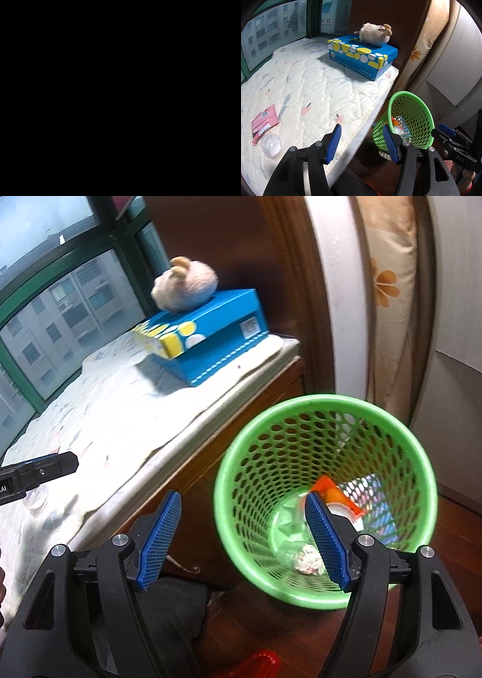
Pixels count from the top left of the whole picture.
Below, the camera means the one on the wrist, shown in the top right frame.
(1) Depth of pixel column 308, row 63 from the viewer?
A: 19.6 inches
B: 30.7 inches
C: 12.5 inches
D: 8.0 inches
Solution: C
(2) farther from camera: pixel column 364, row 122 or pixel column 366, row 101?
A: pixel column 366, row 101
B: pixel column 364, row 122
Solution: A
(3) Tell me the distance between pixel column 366, row 101 and pixel column 397, row 178.
A: 122.9 inches
B: 62.3 inches
C: 16.0 inches
D: 31.6 inches
Solution: D
(4) Estimate, in the real 3D scene, the distance from pixel column 308, row 63 to pixel column 298, row 104.
A: 8.2 inches
B: 5.5 inches
Solution: A
